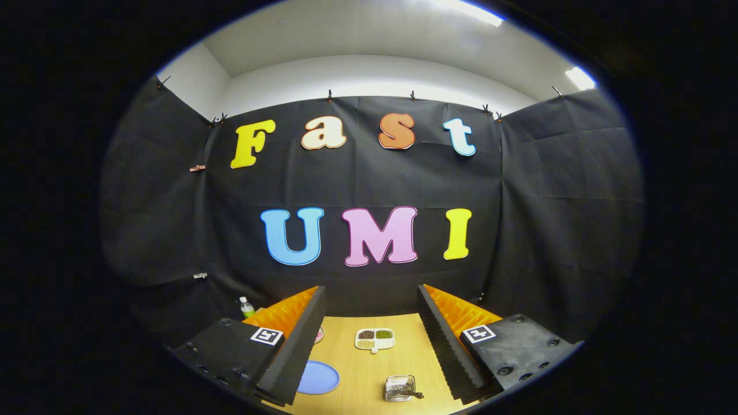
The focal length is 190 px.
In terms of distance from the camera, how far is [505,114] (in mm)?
1010

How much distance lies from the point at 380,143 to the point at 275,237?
2.419ft

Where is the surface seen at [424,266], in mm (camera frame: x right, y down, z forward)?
(269, 313, 956)

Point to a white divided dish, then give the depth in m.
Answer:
(375, 339), 0.619 m

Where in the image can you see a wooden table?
(357, 360)

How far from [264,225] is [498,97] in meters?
1.988

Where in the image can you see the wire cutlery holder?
(398, 387)

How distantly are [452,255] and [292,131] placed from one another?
113.6 centimetres

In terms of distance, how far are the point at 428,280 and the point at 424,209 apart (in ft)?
1.504

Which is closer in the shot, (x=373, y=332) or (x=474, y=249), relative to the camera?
(x=373, y=332)

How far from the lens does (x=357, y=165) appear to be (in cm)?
84.2

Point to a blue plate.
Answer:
(320, 377)

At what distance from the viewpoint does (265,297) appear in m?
0.877

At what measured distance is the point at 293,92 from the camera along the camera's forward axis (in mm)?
849

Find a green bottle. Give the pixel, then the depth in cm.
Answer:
(247, 308), 58.0 cm

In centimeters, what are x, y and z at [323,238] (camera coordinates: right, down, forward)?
(-24.0, 12.6, 86.6)

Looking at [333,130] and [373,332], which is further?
[333,130]

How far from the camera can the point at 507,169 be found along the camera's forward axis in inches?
38.58

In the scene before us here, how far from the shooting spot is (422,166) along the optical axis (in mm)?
894

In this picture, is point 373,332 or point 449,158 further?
point 449,158

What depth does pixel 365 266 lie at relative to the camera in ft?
2.971

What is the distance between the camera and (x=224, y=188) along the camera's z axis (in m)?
0.775

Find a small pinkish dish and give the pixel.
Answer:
(319,334)
